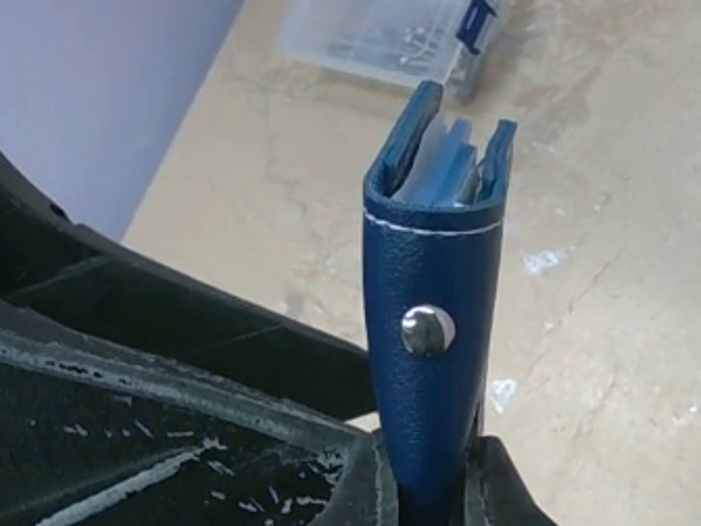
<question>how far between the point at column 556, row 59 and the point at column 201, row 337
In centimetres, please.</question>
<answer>34.8</answer>
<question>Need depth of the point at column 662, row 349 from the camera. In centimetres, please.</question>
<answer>40.8</answer>
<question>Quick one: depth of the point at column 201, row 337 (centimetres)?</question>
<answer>20.3</answer>
